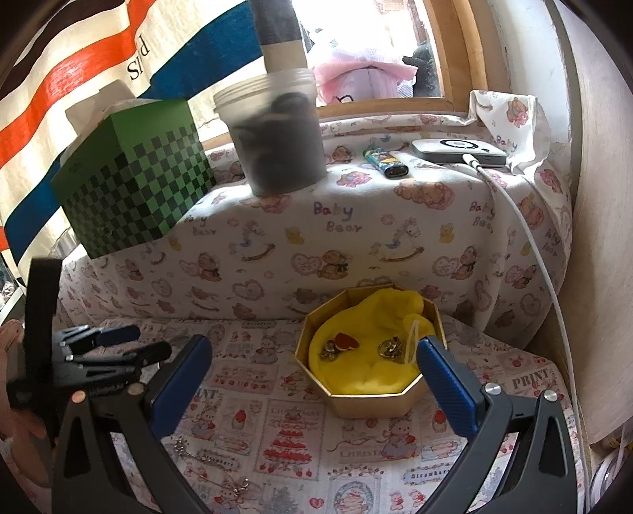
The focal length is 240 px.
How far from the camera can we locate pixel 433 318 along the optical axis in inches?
7.26

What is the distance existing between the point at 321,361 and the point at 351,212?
0.13 meters

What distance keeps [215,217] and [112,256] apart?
0.20 meters

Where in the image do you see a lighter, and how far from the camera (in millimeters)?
(386, 160), 193 millimeters

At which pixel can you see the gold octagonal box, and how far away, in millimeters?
(398,399), 136 millimeters

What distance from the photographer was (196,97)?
0.692ft

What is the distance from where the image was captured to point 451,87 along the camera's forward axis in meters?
0.22

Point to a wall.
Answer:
(601, 237)

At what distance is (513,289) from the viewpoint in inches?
8.34

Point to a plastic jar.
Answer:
[277, 138]

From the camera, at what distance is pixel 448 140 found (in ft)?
0.68

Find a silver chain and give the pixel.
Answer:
[206,459]

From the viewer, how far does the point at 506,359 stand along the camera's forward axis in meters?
0.18

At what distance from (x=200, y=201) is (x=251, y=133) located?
4.57 inches

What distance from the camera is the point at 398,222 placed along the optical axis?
18.0 centimetres

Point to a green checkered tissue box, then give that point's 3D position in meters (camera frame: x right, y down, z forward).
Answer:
[135, 198], at (-0.163, -0.062, 0.168)

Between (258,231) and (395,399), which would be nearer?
(395,399)

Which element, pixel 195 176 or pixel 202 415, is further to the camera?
pixel 195 176

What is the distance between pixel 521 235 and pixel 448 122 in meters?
0.15

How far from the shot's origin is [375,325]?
0.720 feet

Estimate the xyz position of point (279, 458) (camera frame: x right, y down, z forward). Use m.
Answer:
(-0.028, 0.154, 0.149)

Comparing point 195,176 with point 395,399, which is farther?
point 195,176

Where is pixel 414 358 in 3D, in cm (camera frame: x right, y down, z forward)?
(7.8, 7.2, 17.0)
